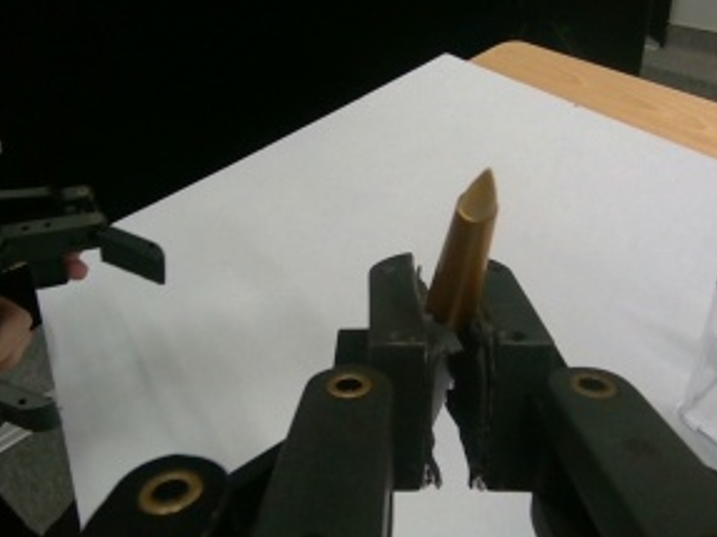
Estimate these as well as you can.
Q1. Measure the spot at pixel (113, 460) to the spot at pixel (655, 51), straight line. Use inches. Answer in a sentence.
A1. That's roughly 79.2 in.

Q2. what's the real distance the spot at pixel (675, 373) to the spot at pixel (348, 53)
Use inches. Tell me briefly.
A2. Roughly 41.2 in in a straight line.

Q3. Straight-line distance, the spot at pixel (388, 148) to the spot at pixel (306, 433) (inches)? Tell me briefly.
A3. Close to 18.9 in.

Q4. What distance separates the spot at pixel (306, 433) from the camera (inches)? Answer in a sentence.
A4. That's 2.5 in.

Q5. What's the distance to the spot at pixel (655, 51) from the camera position (inches)? Tell me briefly.
A5. Maybe 69.5 in.

Q6. Tell me the distance from the viewpoint to the spot at pixel (113, 460). Use inches. Answer in a sentence.
A6. I'd estimate 13.7 in.

